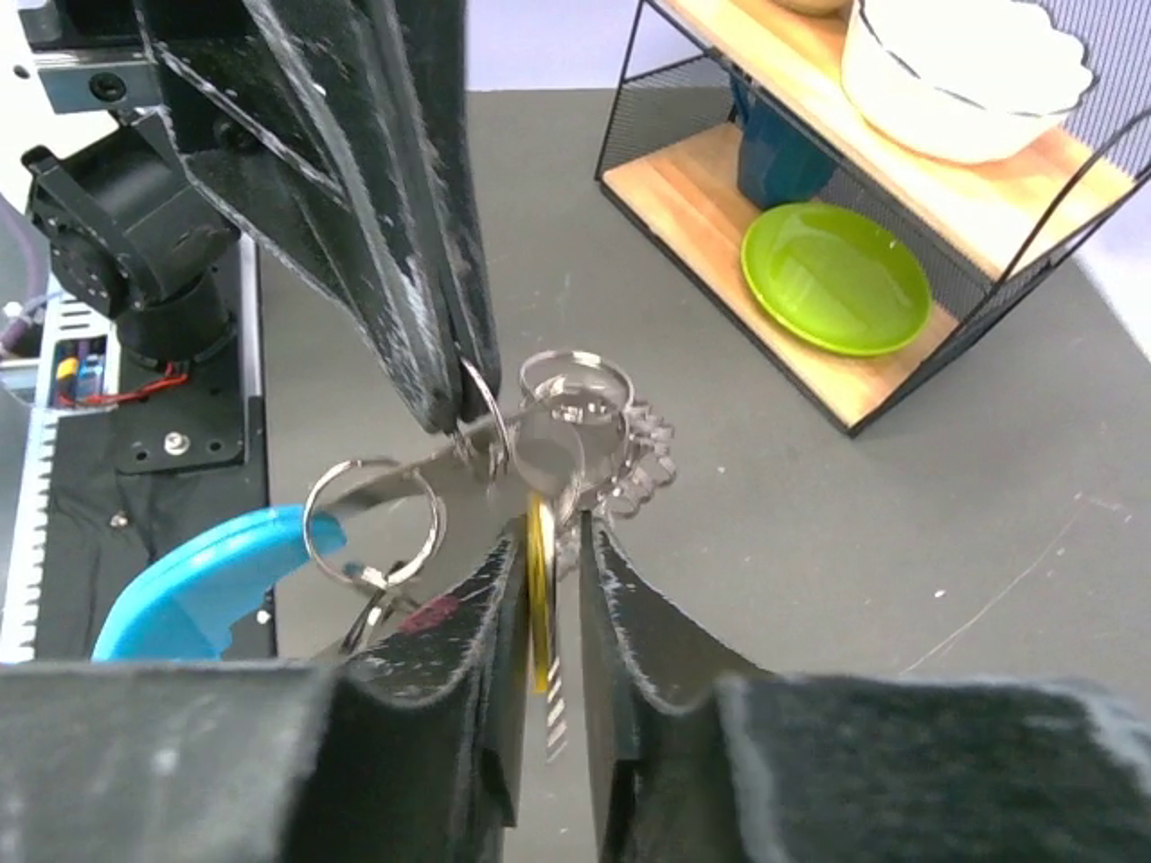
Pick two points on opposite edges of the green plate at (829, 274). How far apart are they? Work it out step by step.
Real size ≈ 14.9 cm
Opposite edges: (746, 234), (924, 323)
Apparent size = sqrt((924 - 746)^2 + (323 - 234)^2) = 199 px
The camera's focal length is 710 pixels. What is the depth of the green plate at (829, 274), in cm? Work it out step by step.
Depth = focal length * real size / apparent size = 710 * 14.9 / 199 = 53.2 cm
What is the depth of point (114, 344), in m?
0.444
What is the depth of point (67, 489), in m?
0.394
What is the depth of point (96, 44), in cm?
12.6
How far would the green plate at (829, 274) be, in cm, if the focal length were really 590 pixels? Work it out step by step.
Depth = focal length * real size / apparent size = 590 * 14.9 / 199 = 44.2 cm
